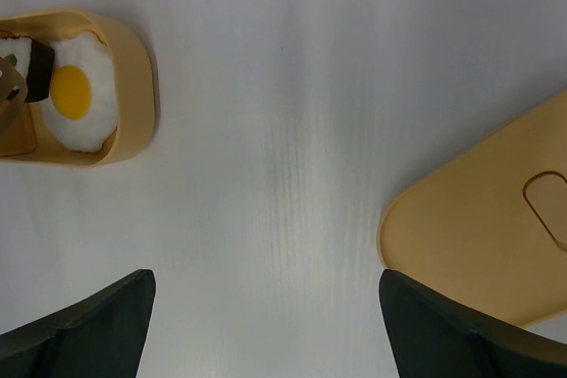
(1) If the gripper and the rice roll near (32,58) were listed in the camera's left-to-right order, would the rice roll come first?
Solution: Yes
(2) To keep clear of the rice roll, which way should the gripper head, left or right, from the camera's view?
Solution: Right
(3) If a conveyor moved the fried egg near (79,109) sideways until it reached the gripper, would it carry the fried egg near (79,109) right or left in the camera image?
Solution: Right
